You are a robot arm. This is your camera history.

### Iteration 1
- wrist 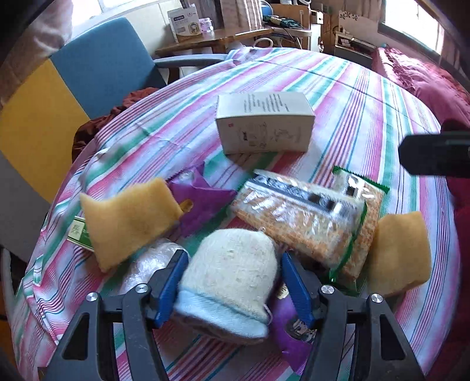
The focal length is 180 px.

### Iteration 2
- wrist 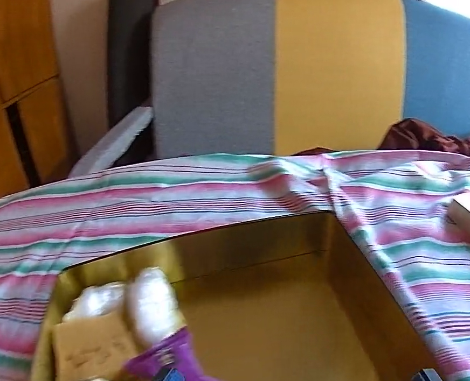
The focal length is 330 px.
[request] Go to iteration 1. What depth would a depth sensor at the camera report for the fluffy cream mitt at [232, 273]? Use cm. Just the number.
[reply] 9.1
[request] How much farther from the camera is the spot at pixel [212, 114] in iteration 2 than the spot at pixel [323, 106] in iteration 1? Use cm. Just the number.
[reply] 76.2
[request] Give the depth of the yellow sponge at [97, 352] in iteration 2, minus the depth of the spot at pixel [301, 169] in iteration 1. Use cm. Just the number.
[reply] 4.6
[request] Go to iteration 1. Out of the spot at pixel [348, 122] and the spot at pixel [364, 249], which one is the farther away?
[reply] spot at pixel [348, 122]
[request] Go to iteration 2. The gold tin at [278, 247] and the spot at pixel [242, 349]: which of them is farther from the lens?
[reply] gold tin at [278, 247]
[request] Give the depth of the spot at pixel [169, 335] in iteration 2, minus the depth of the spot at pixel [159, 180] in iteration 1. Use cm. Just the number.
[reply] 12.1
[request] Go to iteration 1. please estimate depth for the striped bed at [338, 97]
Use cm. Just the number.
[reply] 23.5
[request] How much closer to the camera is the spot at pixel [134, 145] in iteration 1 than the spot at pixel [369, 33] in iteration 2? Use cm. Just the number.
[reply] 62.1
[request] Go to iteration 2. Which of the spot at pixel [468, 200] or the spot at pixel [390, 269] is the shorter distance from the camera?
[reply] spot at pixel [390, 269]
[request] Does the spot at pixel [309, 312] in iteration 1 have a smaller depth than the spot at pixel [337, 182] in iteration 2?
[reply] yes
